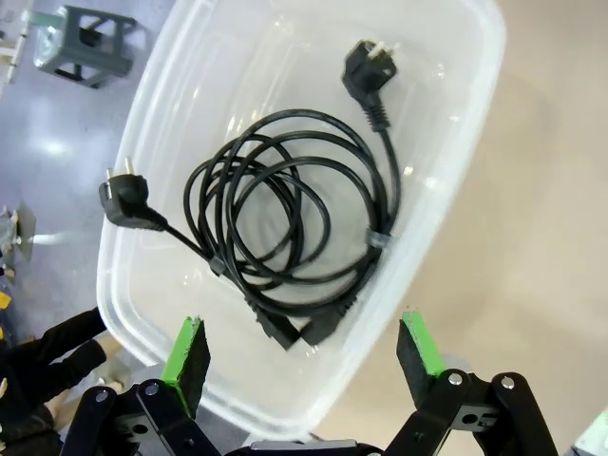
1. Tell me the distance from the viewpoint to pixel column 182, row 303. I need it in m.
0.319 metres
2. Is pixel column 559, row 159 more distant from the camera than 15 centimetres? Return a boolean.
true
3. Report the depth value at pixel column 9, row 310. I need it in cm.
222.7 centimetres
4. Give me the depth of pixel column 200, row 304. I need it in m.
0.330 metres
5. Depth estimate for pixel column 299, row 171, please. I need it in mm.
296 millimetres
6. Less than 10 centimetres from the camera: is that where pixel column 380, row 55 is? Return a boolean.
false
